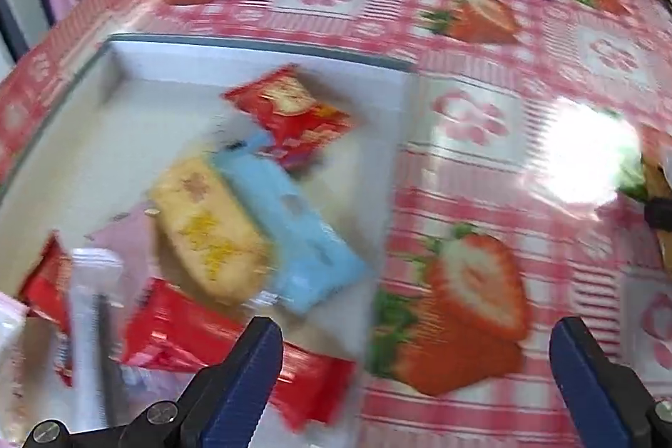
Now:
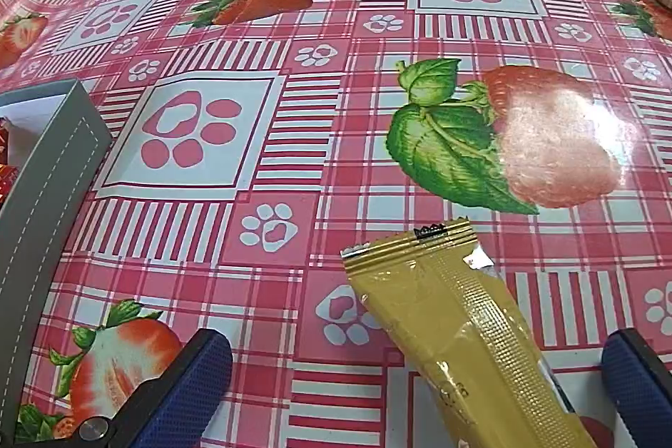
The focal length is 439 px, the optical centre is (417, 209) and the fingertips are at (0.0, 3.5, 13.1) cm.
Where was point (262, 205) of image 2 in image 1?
[537, 178]
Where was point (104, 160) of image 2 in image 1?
[407, 124]
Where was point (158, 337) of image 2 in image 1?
[493, 246]
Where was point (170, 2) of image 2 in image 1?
out of view
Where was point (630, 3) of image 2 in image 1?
out of view
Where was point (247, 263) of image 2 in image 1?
[542, 210]
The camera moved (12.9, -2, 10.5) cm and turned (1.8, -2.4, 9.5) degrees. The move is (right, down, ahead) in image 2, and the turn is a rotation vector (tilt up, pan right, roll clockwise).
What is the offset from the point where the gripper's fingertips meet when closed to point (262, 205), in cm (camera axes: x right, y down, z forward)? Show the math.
In image 1: (537, 178)
Lens distortion: small
Without the rotation = (537, 178) rotated by (-1.8, 2.4, -9.5) degrees = (551, 170)
Shift in x = 551 - 262 = 289 px
Pixels from centre = 551 - 417 = 134 px
Depth = (focal length · move right - pixels from centre · move ahead) / shift = (439 · 12.9 - 134 · 10.5) / 289 = (5663.1 - 1407) / 289 = 4256.1 / 289 = 14.7 cm
Right of the camera ≈ -5.4 cm
Down from the camera ≈ -0.2 cm
Offset = (right, down, depth) - fingertips = (-5.4, -0.2, 14.7) - (0.0, 3.5, 13.1) = (-5.4, -3.7, 1.6) cm
If I closed now, would that point be between the fingertips? no
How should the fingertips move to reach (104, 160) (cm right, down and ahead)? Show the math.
In image 1: (407, 124)
Lens distortion: too large to triangulate
Depth by eye ≈ 15.3 cm
Right of the camera ≈ -13.4 cm
Down from the camera ≈ -2.1 cm
Offset = (right, down, depth) - fingertips = (-13.4, -2.1, 15.3) - (0.0, 3.5, 13.1) = (-13.4, -5.6, 2.2) cm
If I closed now, would that point be between the fingertips? no
